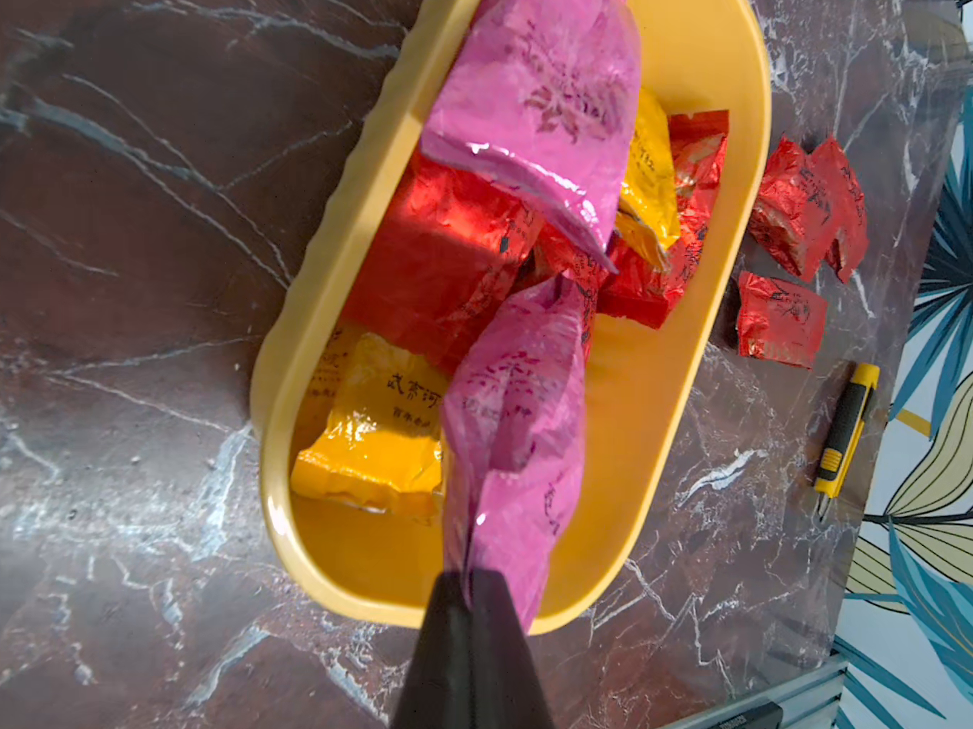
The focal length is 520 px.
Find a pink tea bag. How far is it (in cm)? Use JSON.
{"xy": [532, 116], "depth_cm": 12.0}
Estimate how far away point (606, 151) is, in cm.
12.8
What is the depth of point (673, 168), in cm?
22.8
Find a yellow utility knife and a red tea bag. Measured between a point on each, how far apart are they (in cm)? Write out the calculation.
Yellow utility knife: at (840, 446), depth: about 49.4 cm
Red tea bag: at (784, 311), depth: about 36.3 cm
Difference in the image plane: about 18.3 cm
Depth difference = 49.4 - 36.3 = 13.1 cm
Straight-line distance = sqrt(difference in the image plane^2 + depth difference^2) = sqrt(18.3^2 + 13.1^2) = 22.5 cm
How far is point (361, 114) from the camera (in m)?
0.190
